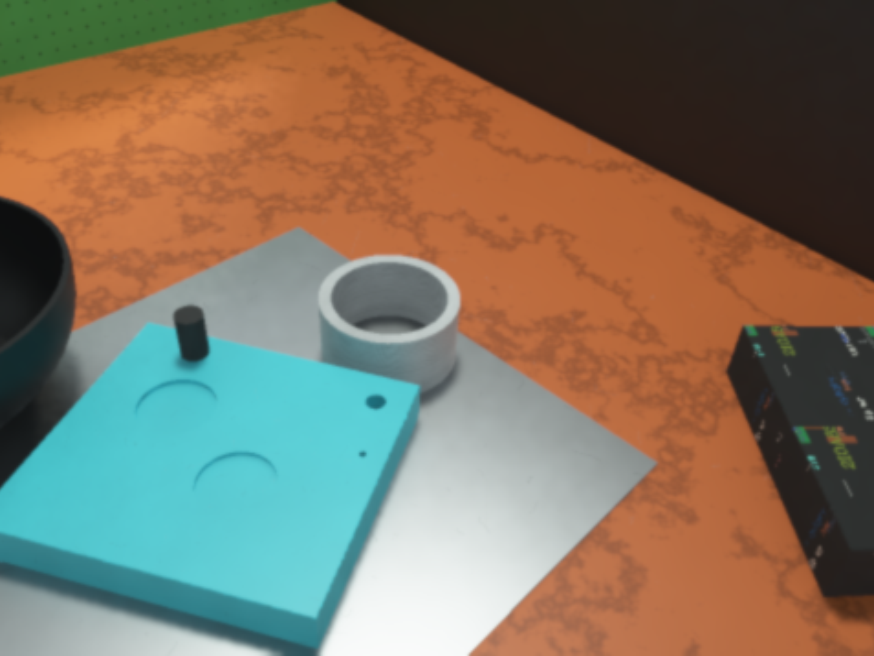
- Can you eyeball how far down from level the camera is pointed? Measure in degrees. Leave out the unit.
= 41
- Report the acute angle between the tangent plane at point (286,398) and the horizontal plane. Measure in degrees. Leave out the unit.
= 0
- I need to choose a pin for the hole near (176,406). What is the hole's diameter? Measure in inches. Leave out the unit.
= 1.8
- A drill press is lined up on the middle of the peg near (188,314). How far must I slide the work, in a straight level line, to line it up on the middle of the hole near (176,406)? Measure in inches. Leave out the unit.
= 1.8
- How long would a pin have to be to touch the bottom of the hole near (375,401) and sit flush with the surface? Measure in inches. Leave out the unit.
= 0.4
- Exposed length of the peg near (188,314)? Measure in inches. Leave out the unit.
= 1.2
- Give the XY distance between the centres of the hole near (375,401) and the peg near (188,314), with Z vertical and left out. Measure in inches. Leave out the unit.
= 4.7
